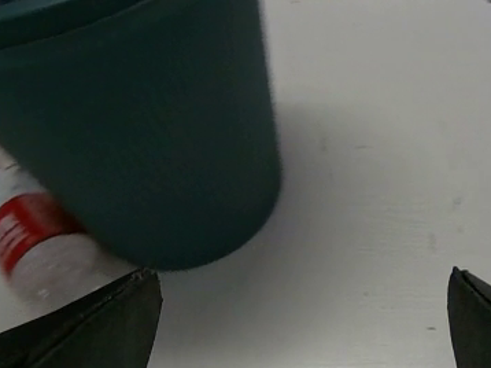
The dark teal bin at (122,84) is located 13.8 cm from the end effector's fingertips.
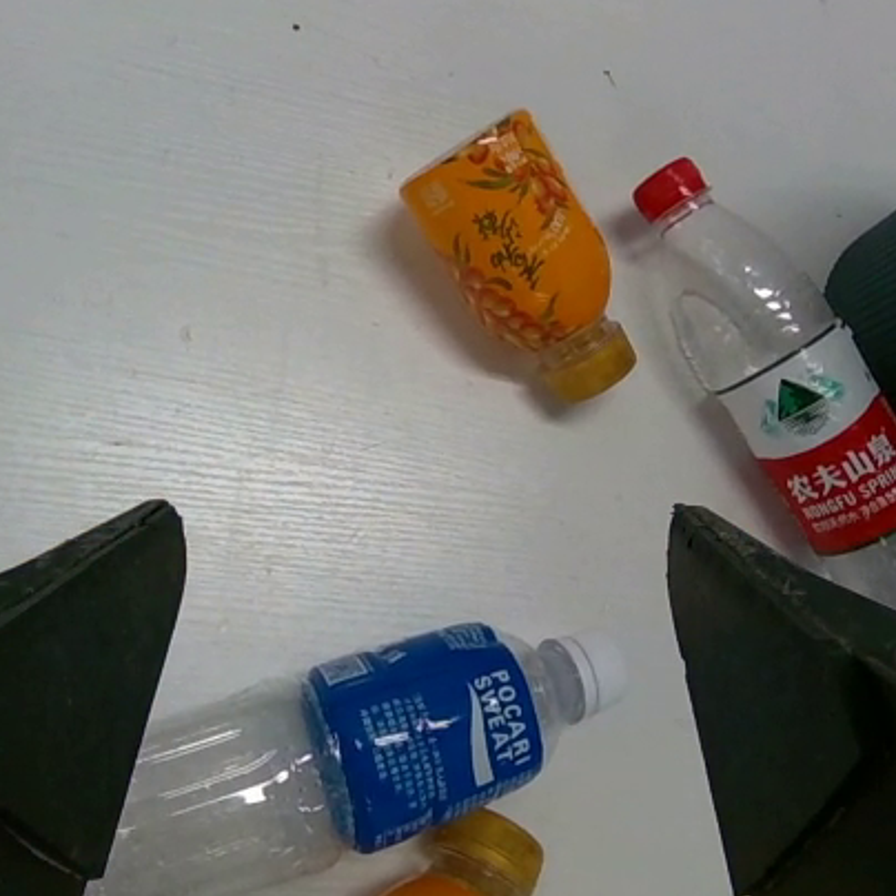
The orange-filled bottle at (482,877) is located 20.4 cm from the end effector's fingertips.
